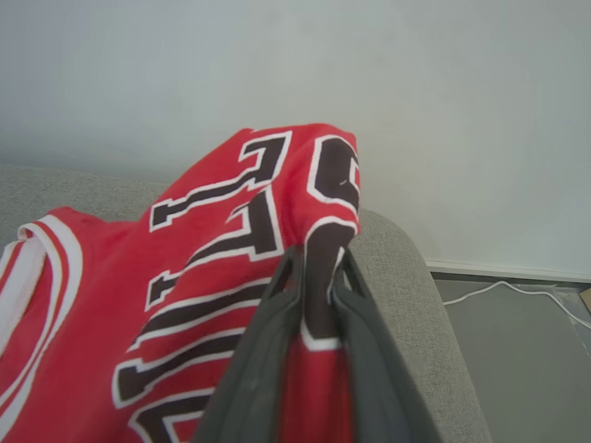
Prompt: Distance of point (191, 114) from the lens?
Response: From the lens, point (191, 114) is about 36.9 centimetres away.

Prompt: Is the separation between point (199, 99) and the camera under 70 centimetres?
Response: Yes

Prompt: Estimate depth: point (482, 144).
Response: Seen from the camera, point (482, 144) lies at a depth of 45.4 centimetres.

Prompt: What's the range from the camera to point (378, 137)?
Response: Measured from the camera, point (378, 137) is 42.5 centimetres away.

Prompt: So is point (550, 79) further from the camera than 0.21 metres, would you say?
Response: Yes

